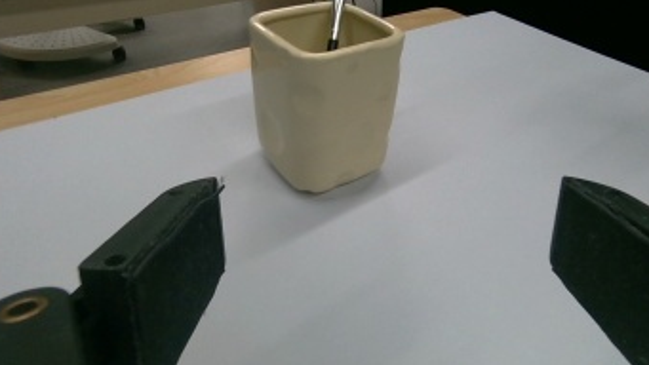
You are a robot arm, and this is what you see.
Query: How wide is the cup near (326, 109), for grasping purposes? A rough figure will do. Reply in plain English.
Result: Close to 10cm.
